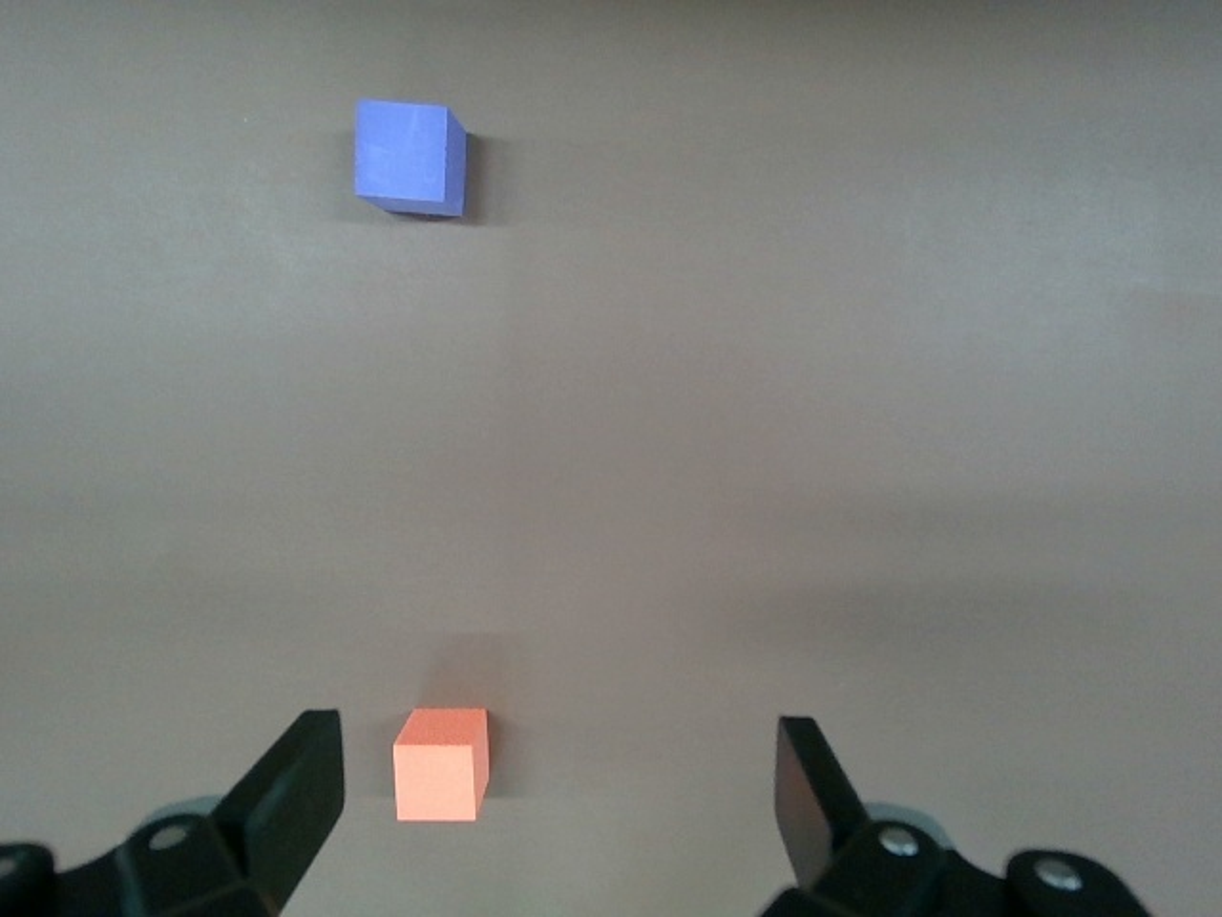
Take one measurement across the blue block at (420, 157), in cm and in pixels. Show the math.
Physical size ≈ 7.3 cm
Endpoints: (356, 157), (464, 157)
Size in the image = 464 - 356 = 108 px
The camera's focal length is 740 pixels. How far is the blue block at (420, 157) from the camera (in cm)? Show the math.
Distance from the camera = focal length · physical size / size in the image = 740 · 7.3 / 108 = 50.0 cm
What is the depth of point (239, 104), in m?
0.532
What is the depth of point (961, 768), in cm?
61.7
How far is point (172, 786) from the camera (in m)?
0.618
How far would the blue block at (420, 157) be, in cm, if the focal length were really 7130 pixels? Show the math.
Distance from the camera = focal length · physical size / size in the image = 7130 · 7.3 / 108 = 481.9 cm
